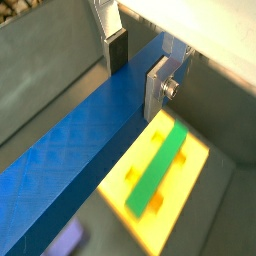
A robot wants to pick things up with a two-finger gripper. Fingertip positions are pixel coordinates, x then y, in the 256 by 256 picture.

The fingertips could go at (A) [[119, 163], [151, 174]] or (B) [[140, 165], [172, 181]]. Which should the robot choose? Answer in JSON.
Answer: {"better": "B", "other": "finger_hits_object"}

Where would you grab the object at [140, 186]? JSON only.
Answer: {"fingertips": [[147, 159], [169, 179]]}

